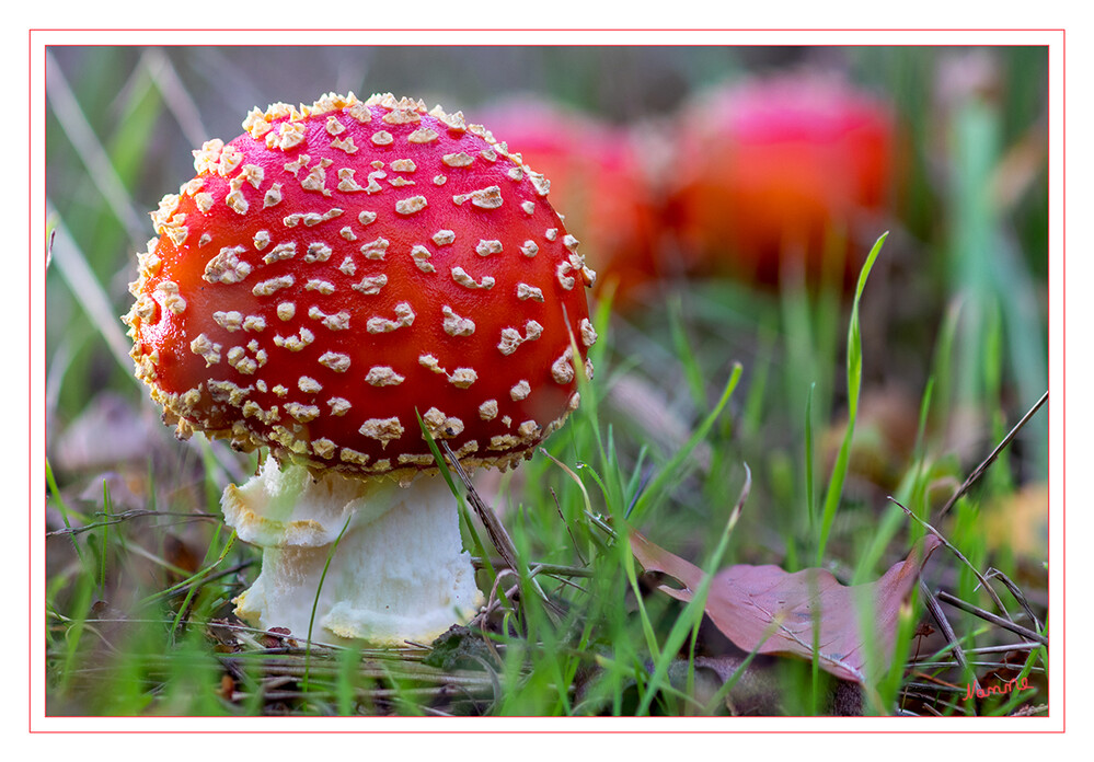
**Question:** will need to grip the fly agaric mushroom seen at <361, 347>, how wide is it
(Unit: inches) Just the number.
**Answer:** 3.0

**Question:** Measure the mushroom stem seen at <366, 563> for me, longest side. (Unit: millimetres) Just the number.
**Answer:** 48

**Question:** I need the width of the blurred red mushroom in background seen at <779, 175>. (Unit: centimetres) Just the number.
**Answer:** 8.2

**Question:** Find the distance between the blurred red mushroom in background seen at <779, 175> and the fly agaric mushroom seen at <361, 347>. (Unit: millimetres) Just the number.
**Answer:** 283

